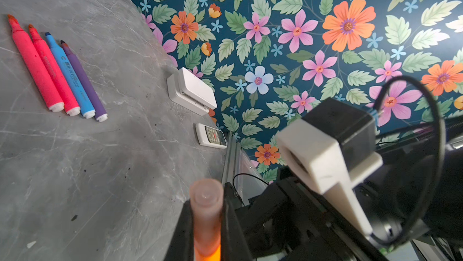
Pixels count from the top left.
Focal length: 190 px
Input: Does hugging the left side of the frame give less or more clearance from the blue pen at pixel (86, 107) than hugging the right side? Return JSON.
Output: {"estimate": "less"}
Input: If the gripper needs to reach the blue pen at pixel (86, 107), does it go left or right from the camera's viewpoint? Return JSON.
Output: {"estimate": "left"}
